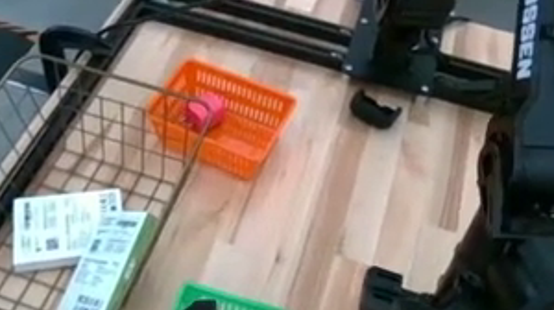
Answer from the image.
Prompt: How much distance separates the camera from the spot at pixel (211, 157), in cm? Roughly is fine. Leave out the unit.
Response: 72

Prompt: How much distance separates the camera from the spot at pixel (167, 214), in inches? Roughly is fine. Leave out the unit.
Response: 26

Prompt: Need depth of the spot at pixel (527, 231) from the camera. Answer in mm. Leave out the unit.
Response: 428

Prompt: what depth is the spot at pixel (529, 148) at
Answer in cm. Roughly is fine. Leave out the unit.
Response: 42

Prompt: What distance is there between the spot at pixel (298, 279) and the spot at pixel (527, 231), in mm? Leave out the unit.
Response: 280

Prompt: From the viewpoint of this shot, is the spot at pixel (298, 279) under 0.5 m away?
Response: No.

